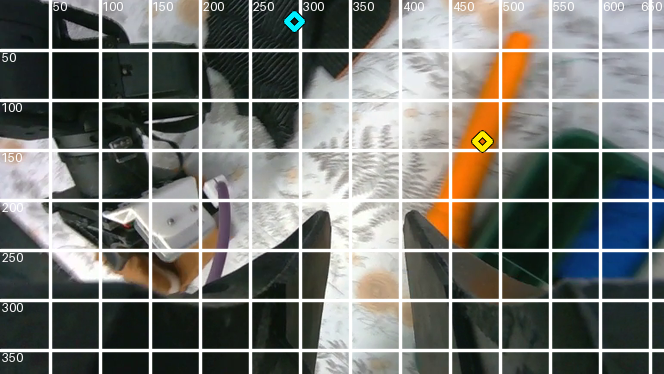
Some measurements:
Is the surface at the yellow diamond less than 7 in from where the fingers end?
no
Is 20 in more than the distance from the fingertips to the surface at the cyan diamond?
yes
